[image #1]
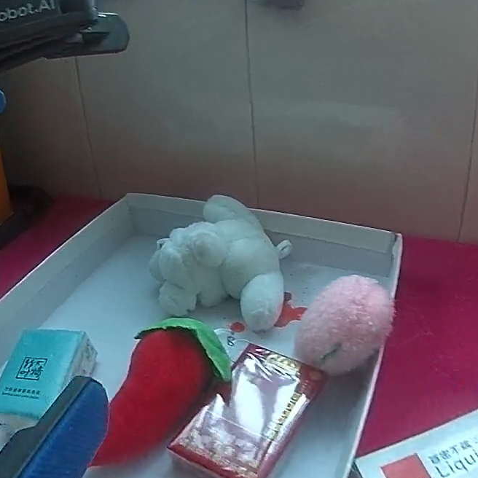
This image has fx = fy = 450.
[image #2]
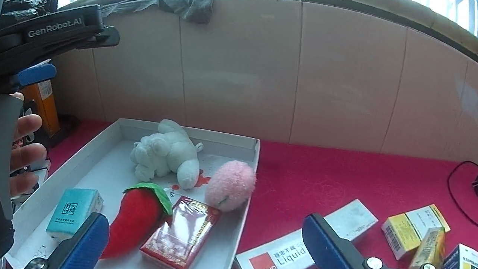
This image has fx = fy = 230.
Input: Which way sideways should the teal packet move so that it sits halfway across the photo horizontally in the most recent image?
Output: right
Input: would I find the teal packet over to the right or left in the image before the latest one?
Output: left
